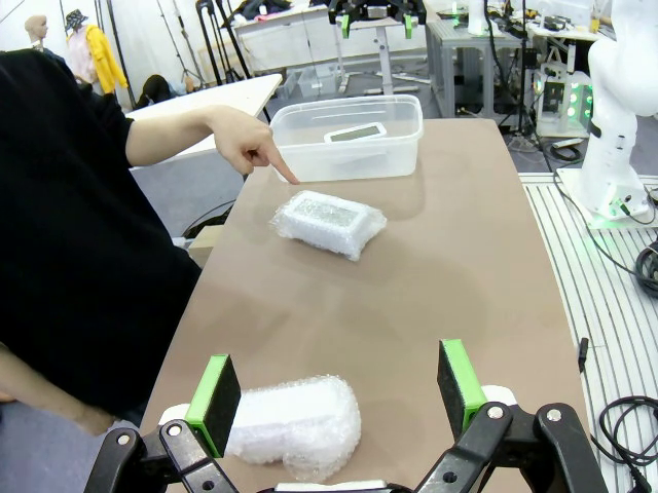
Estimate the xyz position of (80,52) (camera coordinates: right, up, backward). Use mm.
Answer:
(-2714, 2162, -2968)

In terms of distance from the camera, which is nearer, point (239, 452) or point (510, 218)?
point (239, 452)

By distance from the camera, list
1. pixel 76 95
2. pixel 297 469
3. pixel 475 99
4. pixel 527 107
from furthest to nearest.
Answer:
pixel 475 99
pixel 527 107
pixel 76 95
pixel 297 469

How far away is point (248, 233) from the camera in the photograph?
2.301 feet

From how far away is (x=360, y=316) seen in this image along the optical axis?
1.731 ft

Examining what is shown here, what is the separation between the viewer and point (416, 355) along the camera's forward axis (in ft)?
1.537

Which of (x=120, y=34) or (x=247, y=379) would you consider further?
(x=120, y=34)

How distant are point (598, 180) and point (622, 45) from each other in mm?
325

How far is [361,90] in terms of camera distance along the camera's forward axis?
132.17 inches

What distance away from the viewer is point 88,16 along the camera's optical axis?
3071 millimetres

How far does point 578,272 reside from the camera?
65.0 cm

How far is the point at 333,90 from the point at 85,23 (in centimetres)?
290.2

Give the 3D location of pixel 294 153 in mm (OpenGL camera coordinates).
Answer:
(-73, 194, -713)

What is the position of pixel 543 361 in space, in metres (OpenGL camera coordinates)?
(0.277, -0.142, -0.421)

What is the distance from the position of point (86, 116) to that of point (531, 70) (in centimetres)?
257.5

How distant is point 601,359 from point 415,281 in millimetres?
377

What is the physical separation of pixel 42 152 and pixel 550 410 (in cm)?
58.6

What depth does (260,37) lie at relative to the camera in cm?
368.6

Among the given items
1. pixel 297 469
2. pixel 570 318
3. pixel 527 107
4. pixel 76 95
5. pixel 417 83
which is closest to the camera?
pixel 297 469

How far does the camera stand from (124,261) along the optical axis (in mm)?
543

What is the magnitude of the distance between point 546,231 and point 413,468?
610 millimetres

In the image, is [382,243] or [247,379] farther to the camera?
[382,243]

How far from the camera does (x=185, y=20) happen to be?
3.527 metres
